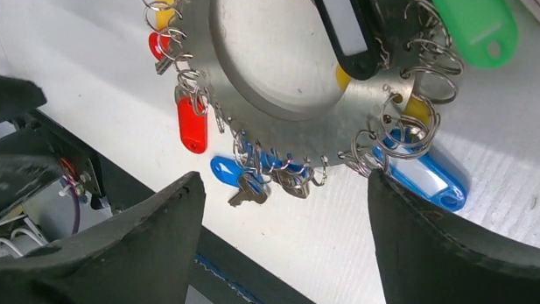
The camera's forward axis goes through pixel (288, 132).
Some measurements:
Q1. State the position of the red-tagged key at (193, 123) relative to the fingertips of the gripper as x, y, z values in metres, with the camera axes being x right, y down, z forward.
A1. (-0.064, -0.023, 0.110)

